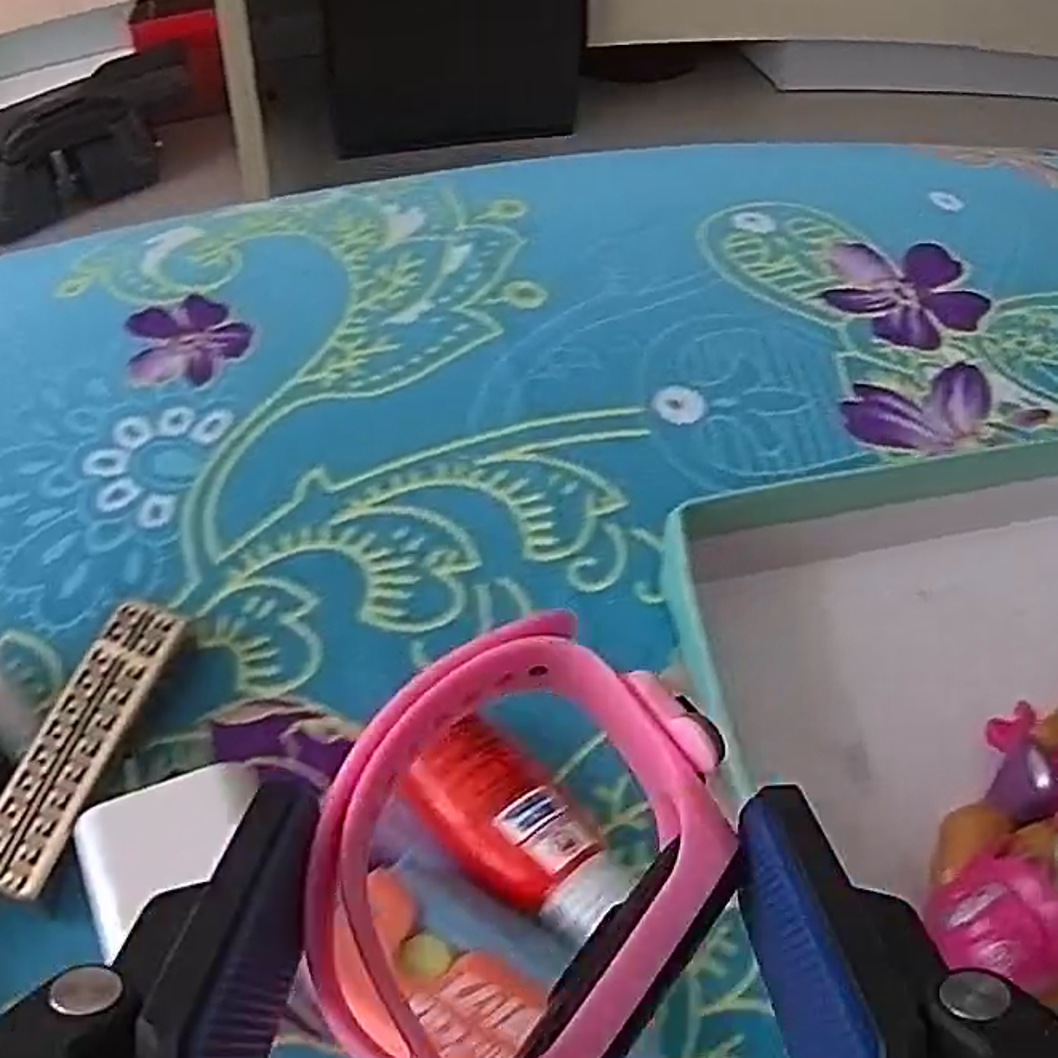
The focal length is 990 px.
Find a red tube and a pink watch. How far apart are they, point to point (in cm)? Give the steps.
Red tube: at (522, 842), depth ≈ 19.3 cm
Pink watch: at (621, 972), depth ≈ 10.8 cm
Difference across the image ≈ 1.5 cm
Depth difference = 19.3 - 10.8 = 8.5 cm
Total distance = √(difference across the image² + depth difference²) = √(1.5² + 8.5²) = 8.6 cm
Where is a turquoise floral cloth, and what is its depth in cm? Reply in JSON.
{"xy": [381, 423], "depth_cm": 28.4}
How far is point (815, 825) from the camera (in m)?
0.108
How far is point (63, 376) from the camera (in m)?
0.296
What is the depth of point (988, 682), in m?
0.229
